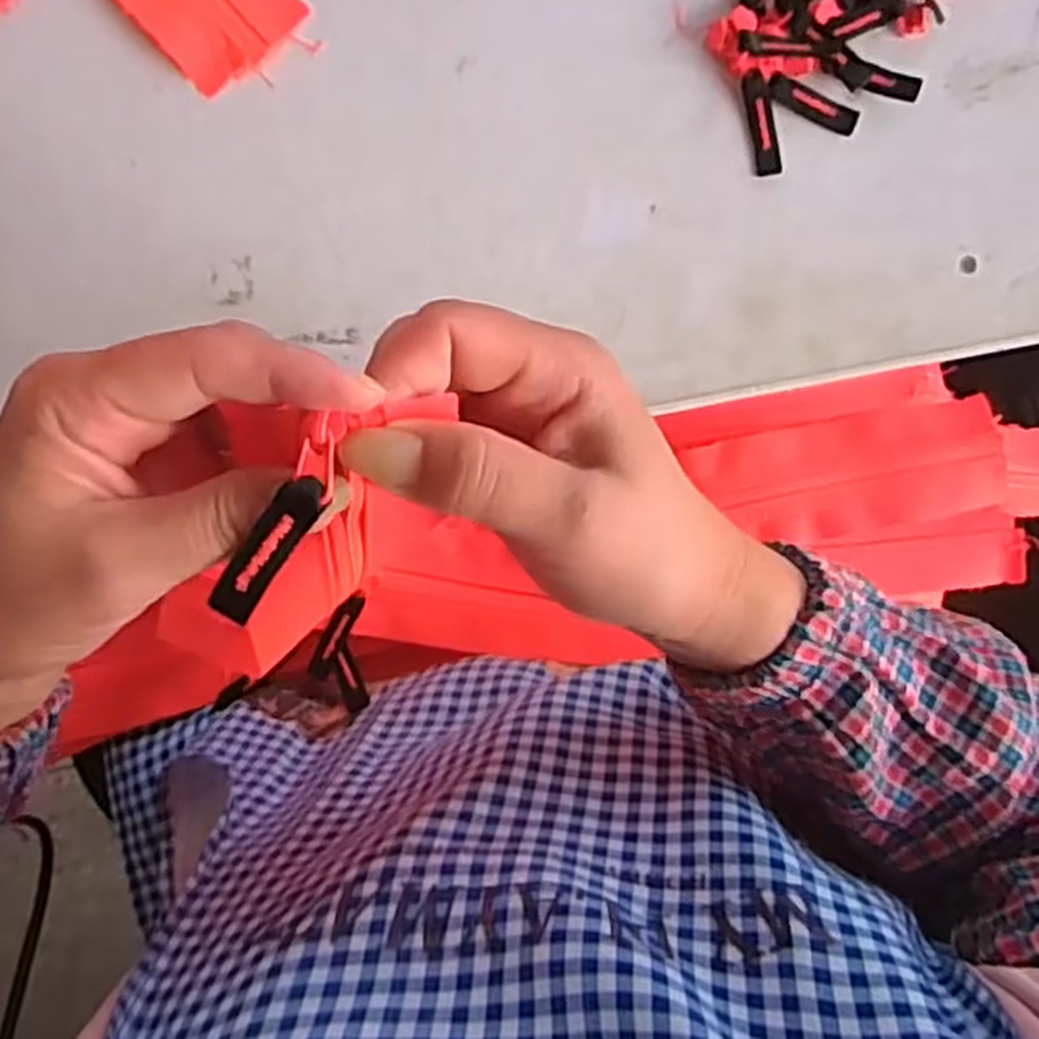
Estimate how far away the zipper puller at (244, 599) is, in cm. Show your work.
Edges: (317, 478), (221, 616)
Actual span ≈ 4.2 cm
Span in pixels = √((317 − 221)² + (616 − 478)²) = 168 px
Focal length ≈ 910 px
Depth = focal length × actual span / span in pixels = 910 × 4.2 / 168 = 22.8 cm
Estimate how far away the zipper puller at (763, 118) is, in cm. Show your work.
Edges: (752, 71), (771, 176)
Actual span ≈ 5.1 cm
Span in pixels = √((771 − 752)² + (176 − 71)²) = 107 px
Depth = focal length × actual span / span in pixels = 910 × 5.1 / 107 = 43.4 cm
